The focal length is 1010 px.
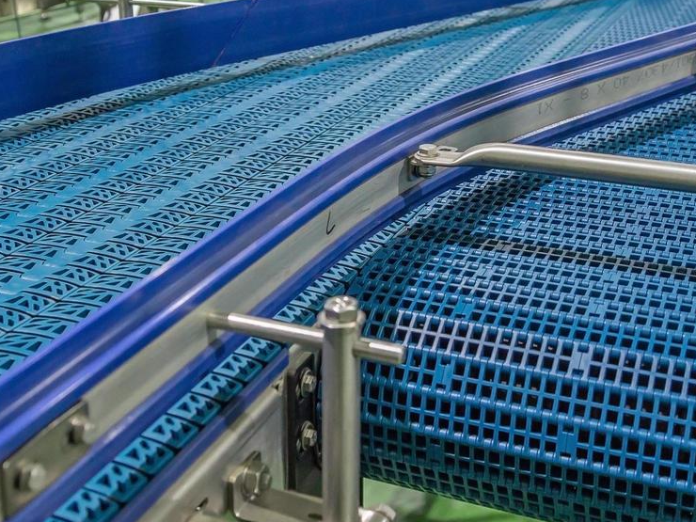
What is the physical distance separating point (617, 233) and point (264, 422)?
59 centimetres

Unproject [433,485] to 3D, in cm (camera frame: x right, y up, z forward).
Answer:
(10, -25, 116)

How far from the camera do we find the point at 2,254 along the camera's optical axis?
1.08 meters

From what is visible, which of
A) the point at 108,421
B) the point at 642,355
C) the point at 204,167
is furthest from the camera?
the point at 204,167

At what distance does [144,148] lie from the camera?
144 centimetres

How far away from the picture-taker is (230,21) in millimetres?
1907

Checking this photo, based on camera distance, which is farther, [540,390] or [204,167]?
[204,167]

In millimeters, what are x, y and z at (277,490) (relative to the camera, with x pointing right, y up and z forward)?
(-63, -205, 921)

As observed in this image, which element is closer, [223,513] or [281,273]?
[223,513]

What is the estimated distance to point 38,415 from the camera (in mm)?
700

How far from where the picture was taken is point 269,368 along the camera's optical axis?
38.9 inches

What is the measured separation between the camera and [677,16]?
2380mm

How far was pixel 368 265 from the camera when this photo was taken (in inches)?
48.2

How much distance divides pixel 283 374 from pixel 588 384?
0.32 meters

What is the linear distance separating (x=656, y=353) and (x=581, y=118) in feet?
2.35

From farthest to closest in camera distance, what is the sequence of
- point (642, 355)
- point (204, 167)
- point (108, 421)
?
point (204, 167), point (642, 355), point (108, 421)

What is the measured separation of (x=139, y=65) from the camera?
1.78 m

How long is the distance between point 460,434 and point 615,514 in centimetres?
18

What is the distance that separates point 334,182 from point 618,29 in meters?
1.30

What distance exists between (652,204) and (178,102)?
2.56 ft

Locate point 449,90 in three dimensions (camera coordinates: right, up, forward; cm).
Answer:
(17, 29, 172)

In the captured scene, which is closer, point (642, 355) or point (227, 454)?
point (227, 454)

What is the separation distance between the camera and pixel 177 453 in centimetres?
84
